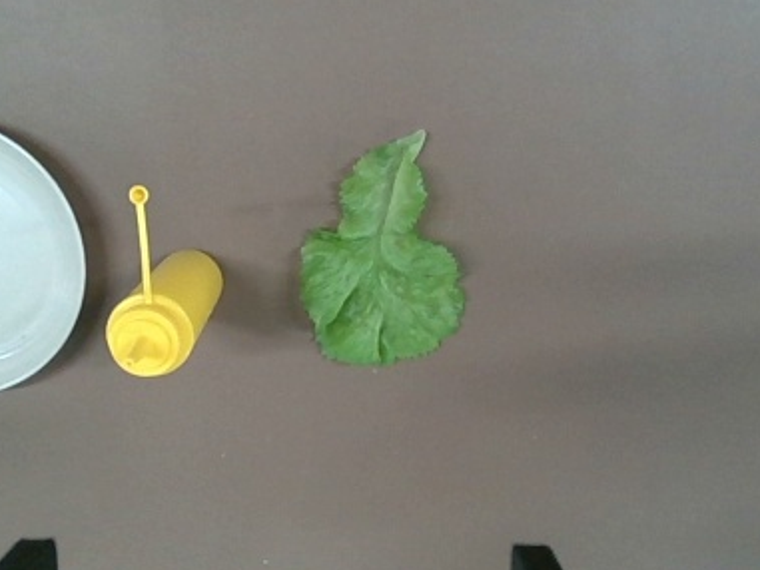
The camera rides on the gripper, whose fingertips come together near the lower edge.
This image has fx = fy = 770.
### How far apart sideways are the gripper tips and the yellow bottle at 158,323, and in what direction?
3.3 inches left or so.

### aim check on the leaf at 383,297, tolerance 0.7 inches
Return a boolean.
False

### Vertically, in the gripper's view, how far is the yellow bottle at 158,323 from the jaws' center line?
0.4 inches up relative to the gripper axis.

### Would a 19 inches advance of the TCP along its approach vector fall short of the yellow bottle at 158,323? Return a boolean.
False

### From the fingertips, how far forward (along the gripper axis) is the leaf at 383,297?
15.0 inches or so.

